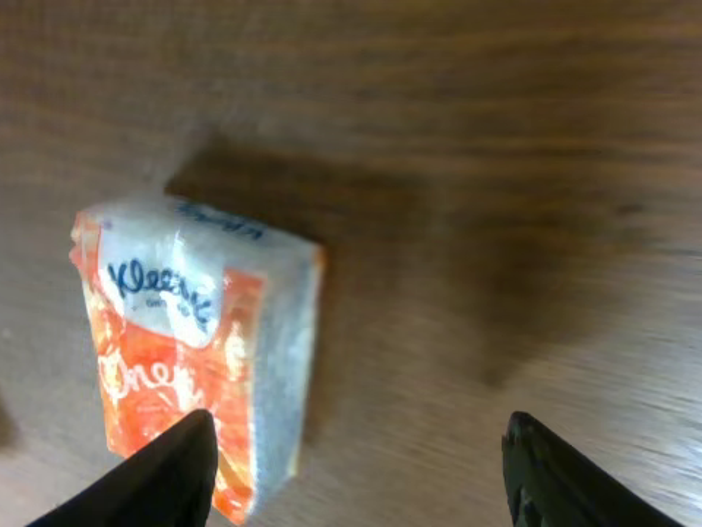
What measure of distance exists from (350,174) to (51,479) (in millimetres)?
231

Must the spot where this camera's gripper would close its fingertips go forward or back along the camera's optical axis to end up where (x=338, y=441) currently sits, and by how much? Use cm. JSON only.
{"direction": "forward", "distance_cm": 3.9}

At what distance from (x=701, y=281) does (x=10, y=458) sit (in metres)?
0.30

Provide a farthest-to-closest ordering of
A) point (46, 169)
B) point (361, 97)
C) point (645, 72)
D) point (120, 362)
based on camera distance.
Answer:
1. point (46, 169)
2. point (120, 362)
3. point (361, 97)
4. point (645, 72)

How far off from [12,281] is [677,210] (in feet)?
0.68

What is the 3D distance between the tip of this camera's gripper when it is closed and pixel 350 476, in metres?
0.05

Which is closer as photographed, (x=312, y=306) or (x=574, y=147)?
(x=574, y=147)

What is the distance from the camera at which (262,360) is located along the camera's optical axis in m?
0.10

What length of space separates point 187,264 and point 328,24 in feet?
0.18

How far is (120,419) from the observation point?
0.13 meters

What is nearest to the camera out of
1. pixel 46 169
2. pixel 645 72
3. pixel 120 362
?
pixel 645 72

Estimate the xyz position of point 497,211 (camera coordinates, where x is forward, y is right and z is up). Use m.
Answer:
(0.091, 0.028, 0.010)

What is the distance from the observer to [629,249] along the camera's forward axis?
0.274 ft

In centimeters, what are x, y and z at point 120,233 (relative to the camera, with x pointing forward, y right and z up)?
(10.4, -5.0, 0.7)

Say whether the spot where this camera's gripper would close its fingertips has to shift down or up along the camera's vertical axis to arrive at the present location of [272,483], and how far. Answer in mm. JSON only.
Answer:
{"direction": "down", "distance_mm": 22}

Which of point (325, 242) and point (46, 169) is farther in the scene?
point (46, 169)

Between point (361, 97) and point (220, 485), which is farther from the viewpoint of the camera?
point (220, 485)

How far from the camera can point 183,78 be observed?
0.11 m

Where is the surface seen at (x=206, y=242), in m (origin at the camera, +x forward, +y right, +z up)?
(0.099, -0.030, 0.004)

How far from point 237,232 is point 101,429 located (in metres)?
0.14

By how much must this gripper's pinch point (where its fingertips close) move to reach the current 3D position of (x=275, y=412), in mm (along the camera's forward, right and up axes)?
(18, -19, -1)

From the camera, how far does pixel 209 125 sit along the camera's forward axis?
11.2 cm

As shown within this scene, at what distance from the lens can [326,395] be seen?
0.424 ft

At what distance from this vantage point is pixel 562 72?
0.08 meters

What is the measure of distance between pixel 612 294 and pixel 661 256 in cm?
1.1

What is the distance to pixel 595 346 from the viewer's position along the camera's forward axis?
9.3cm

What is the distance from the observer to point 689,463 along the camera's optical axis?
0.307 ft
